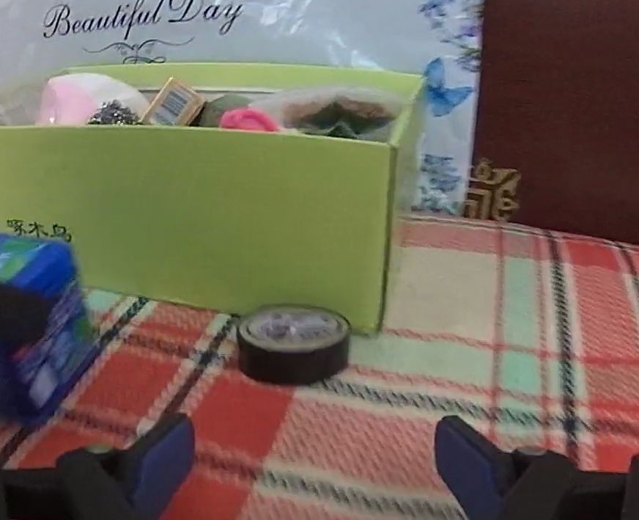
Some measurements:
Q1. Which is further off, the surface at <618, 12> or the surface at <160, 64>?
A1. the surface at <160, 64>

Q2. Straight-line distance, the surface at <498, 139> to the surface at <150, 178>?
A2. roughly 22.5 centimetres

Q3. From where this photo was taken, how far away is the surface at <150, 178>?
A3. roughly 22.4 centimetres

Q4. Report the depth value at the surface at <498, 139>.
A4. roughly 33.8 centimetres

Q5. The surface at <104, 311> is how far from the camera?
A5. roughly 25.2 centimetres

